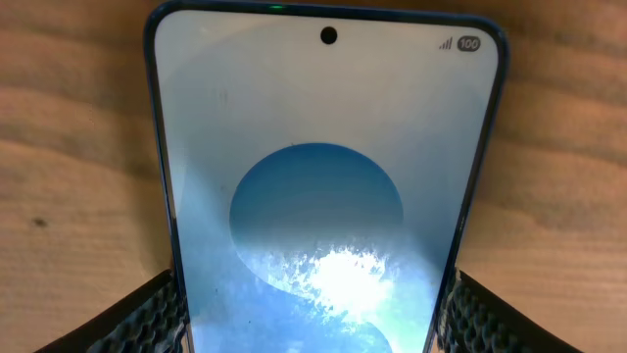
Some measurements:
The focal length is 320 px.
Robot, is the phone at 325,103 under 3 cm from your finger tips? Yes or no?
No
